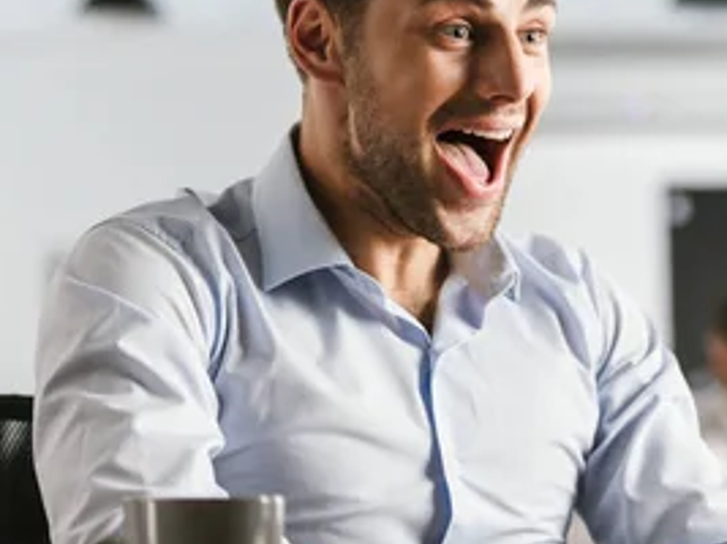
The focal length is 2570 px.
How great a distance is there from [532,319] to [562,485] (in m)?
0.15

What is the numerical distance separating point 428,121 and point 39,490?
439mm

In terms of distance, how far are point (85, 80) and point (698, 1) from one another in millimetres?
3984

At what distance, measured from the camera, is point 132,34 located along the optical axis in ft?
45.1

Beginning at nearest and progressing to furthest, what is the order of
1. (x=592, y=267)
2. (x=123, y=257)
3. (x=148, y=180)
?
(x=123, y=257), (x=592, y=267), (x=148, y=180)

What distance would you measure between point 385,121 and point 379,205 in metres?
0.08

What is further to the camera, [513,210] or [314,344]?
[513,210]

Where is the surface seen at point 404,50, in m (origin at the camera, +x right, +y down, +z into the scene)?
(0.03, -0.18, 2.13)

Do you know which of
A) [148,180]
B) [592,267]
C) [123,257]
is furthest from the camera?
[148,180]

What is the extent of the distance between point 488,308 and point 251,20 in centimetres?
1188

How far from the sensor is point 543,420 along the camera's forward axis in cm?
219

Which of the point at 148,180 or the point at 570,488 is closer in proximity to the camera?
the point at 570,488

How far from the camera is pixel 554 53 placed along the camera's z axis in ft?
44.7

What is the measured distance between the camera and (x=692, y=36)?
13940 mm

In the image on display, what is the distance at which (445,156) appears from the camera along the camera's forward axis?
2.15 metres

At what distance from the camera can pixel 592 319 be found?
7.51 feet

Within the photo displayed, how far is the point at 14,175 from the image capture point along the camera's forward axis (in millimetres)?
13810

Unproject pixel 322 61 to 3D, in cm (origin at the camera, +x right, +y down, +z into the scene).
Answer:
(-4, -19, 226)

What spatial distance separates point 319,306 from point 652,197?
1208 centimetres

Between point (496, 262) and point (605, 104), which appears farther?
point (605, 104)

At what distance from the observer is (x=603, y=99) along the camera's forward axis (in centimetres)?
1391

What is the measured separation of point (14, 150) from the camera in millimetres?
13800

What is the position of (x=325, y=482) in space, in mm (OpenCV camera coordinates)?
(-30, 168, 2054)
